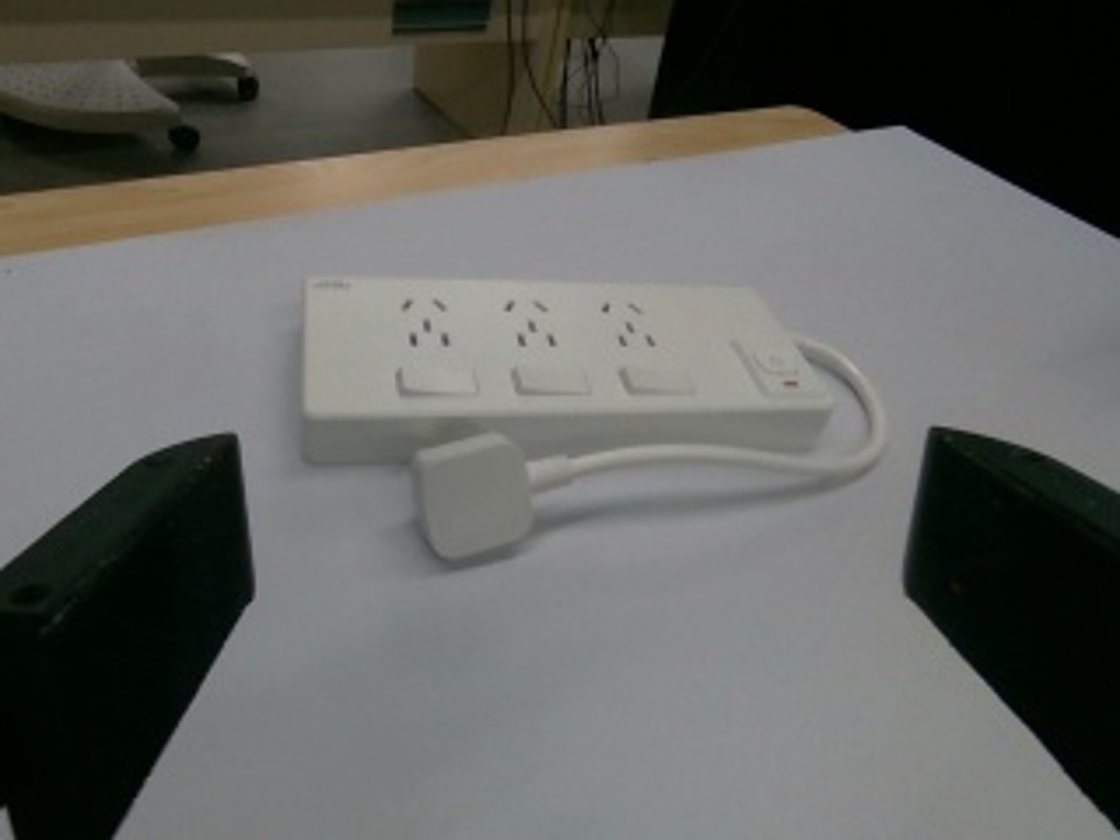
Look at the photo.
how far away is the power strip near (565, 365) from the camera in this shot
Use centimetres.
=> 30.3 centimetres
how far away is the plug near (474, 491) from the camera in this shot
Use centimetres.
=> 24.6 centimetres
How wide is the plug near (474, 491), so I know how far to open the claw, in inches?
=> 1.4 inches
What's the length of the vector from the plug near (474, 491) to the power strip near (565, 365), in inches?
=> 3.2 inches
